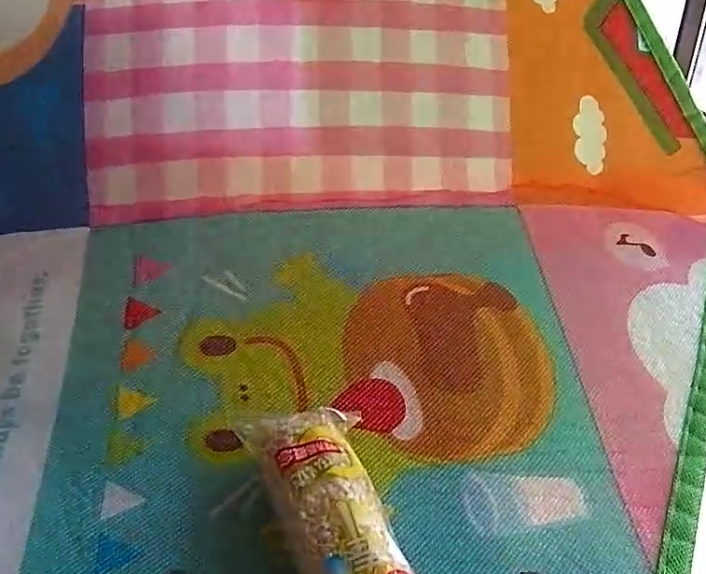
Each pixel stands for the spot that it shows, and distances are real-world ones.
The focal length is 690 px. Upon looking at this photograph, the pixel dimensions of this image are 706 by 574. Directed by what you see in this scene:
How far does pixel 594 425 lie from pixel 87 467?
0.180m

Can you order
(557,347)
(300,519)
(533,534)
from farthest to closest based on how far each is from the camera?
(557,347), (533,534), (300,519)

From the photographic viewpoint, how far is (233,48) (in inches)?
12.02

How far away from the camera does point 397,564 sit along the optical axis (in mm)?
169

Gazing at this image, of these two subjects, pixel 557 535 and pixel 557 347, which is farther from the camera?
pixel 557 347

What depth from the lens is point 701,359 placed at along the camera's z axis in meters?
0.272

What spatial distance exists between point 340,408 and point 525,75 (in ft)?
0.633

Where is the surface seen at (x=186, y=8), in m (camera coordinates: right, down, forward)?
(-0.074, -0.130, 0.300)

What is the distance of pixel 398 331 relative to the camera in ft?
0.897

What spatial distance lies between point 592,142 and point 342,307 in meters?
0.161

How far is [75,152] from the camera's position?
0.986ft

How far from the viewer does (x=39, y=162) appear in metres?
0.298

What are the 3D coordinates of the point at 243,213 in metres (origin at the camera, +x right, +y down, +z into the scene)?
(-0.049, -0.034, 0.316)

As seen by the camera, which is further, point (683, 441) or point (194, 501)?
point (683, 441)

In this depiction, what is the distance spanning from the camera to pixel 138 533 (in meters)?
0.194

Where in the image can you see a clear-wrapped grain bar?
[353, 545]

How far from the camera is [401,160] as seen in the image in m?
0.325

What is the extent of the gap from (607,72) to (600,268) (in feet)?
0.362
